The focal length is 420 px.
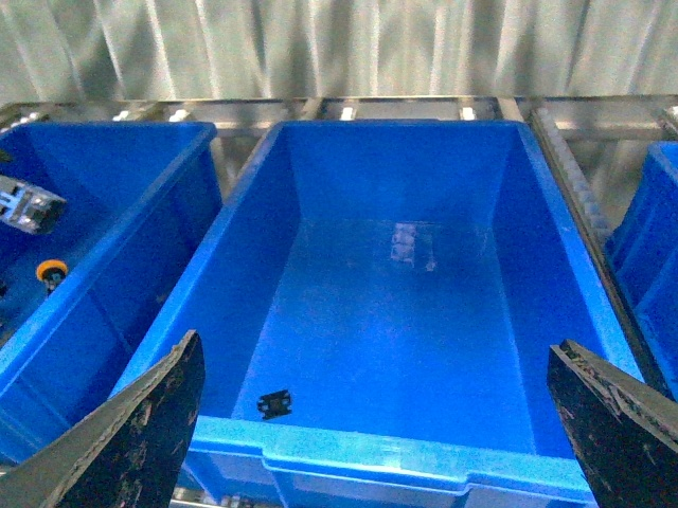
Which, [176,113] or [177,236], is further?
[176,113]

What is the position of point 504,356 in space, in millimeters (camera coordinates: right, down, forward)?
(195, 115, 496)

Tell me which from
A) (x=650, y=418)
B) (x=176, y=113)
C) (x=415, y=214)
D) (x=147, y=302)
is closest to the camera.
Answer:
(x=650, y=418)

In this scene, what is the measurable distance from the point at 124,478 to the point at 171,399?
0.016m

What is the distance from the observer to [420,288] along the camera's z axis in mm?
591

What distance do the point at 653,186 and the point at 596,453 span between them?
1.703 feet

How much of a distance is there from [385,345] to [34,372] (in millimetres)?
352

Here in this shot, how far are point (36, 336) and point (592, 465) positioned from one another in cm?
39.3

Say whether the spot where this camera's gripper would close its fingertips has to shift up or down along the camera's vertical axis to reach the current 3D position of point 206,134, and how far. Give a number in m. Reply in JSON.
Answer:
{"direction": "up", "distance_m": 0.198}

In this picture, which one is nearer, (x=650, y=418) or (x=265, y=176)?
(x=650, y=418)

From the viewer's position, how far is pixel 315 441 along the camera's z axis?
244 mm

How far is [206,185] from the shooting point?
2.063ft

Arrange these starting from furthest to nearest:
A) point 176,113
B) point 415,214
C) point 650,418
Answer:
point 176,113
point 415,214
point 650,418

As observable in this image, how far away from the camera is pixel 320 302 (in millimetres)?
578

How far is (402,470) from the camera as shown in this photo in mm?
229

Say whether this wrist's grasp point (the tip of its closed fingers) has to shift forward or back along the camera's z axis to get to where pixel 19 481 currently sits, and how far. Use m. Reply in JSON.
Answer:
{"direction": "back", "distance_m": 0.040}

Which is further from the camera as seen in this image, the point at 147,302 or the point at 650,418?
the point at 147,302

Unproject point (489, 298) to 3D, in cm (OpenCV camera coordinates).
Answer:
(20.4, 5.4, 57.0)

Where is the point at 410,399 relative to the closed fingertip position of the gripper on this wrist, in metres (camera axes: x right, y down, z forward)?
(0.070, 0.131, 0.359)

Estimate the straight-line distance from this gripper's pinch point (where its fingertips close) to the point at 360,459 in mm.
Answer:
161

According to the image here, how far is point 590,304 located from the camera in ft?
1.041

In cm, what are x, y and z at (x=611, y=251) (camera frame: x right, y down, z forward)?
(37.4, -1.0, 57.4)

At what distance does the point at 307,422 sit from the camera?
1.444 ft

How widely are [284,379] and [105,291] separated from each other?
0.210 metres

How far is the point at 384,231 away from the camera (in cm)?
69.7

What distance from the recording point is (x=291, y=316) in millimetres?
558

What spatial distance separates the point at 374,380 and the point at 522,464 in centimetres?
26.1
